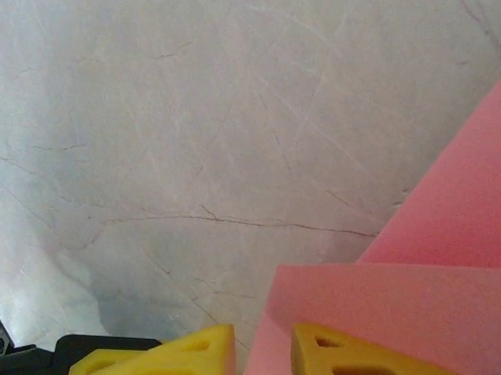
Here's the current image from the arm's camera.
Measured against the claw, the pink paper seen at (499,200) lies right.
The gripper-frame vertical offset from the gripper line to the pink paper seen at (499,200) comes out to four centimetres up.
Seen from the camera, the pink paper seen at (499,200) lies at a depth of eight centimetres.
